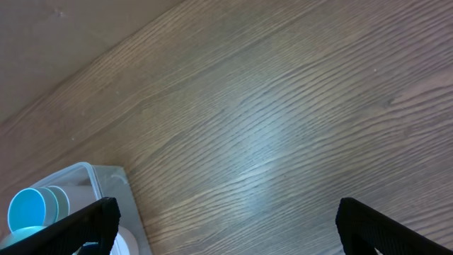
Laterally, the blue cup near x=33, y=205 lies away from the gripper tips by 30.5 centimeters left.
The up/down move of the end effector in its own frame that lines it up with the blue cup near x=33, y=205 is 19.4 centimeters down.
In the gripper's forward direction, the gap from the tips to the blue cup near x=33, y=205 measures 20.3 centimeters.
